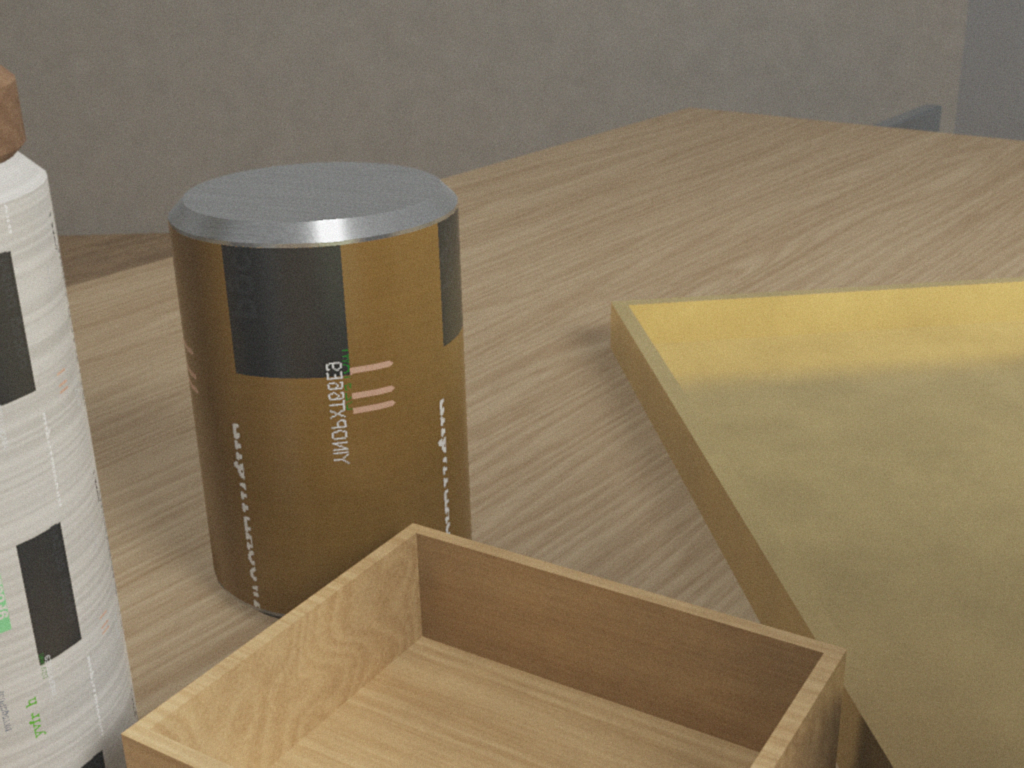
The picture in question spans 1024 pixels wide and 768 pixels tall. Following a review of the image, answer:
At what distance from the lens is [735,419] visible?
43.8 centimetres

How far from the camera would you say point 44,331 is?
8.80 inches

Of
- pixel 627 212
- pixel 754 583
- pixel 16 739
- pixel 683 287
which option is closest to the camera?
pixel 16 739

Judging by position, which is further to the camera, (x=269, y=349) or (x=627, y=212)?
(x=627, y=212)

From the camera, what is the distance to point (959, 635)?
312mm

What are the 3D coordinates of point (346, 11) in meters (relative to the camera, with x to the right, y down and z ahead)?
(-0.412, -0.927, 3.065)

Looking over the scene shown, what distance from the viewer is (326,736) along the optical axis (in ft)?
0.920

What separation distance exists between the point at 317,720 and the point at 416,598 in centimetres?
4.1

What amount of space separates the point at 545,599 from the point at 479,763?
0.134 ft

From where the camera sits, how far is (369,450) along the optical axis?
0.307 meters

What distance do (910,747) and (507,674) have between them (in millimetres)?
98

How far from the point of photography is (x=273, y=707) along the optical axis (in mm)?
268

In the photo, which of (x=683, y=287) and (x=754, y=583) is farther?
(x=683, y=287)

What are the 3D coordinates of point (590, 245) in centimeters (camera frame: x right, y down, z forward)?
(4.2, -7.4, 66.1)

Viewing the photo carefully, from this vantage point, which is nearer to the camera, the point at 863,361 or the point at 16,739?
the point at 16,739

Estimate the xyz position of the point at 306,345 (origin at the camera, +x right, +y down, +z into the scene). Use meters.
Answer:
(-0.049, -0.009, 0.294)

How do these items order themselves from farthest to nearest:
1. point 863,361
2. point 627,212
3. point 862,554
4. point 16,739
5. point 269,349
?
point 627,212 → point 863,361 → point 862,554 → point 269,349 → point 16,739

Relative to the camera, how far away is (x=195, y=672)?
310 mm

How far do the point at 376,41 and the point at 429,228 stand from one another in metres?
2.929

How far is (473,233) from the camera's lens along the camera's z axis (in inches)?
27.12

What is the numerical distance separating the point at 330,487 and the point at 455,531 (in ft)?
0.144

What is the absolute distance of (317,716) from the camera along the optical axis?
0.929 feet

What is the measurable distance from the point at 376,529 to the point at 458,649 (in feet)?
0.121
